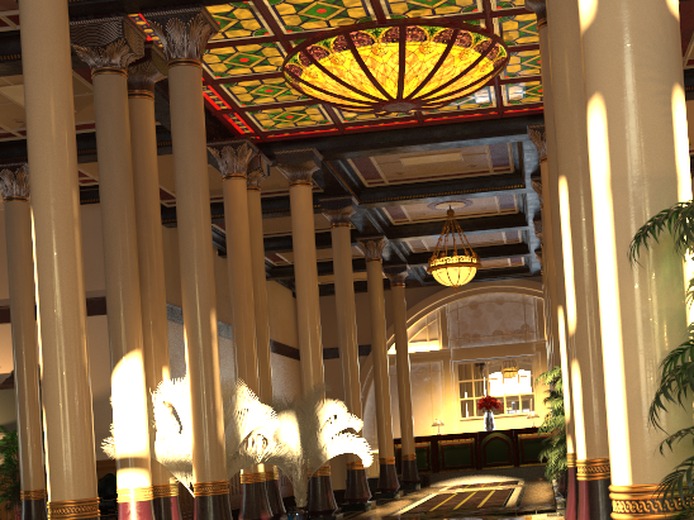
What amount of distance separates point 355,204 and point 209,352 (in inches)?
389

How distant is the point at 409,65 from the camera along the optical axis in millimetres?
13978

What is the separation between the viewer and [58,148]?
866cm

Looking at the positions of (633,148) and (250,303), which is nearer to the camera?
(633,148)

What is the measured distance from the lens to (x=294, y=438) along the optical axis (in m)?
16.7

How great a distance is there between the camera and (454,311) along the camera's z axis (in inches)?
1310

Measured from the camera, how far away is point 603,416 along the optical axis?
758 cm

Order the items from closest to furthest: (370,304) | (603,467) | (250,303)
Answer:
1. (603,467)
2. (250,303)
3. (370,304)

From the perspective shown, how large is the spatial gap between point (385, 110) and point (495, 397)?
54.4ft

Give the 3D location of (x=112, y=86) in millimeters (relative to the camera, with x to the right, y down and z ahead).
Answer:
(-2485, -1789, 12393)

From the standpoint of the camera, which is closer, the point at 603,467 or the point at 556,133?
the point at 603,467

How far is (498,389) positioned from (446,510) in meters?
15.0

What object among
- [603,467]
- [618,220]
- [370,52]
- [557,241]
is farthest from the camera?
[370,52]

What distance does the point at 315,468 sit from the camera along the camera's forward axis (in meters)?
16.6

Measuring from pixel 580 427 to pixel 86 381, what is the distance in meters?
3.70

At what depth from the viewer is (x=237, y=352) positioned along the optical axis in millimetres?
16631

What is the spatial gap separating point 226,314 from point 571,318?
19105 mm

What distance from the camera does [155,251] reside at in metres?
12.9

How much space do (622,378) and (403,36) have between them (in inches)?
407

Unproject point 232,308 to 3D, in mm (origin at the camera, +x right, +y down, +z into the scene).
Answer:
(-1689, 744, 16790)

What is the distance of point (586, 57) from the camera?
397cm

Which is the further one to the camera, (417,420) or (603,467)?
(417,420)

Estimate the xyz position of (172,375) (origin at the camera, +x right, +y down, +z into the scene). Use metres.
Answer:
(-3.41, 2.31, 22.18)
